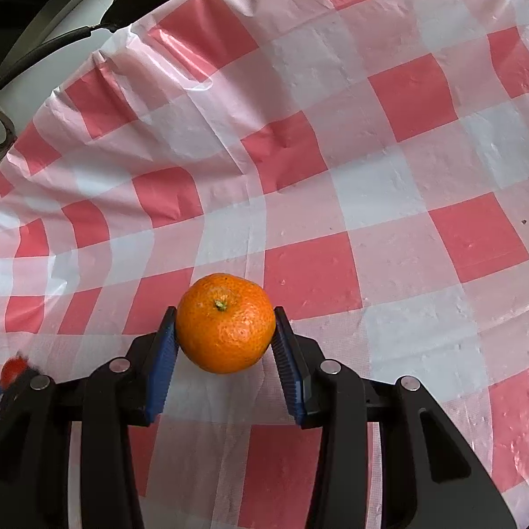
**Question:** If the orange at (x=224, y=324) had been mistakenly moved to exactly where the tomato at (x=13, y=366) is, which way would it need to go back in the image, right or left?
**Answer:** right

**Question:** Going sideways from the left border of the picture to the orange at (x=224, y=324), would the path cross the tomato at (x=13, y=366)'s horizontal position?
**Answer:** yes

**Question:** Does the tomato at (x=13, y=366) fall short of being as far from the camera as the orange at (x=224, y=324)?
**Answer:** no

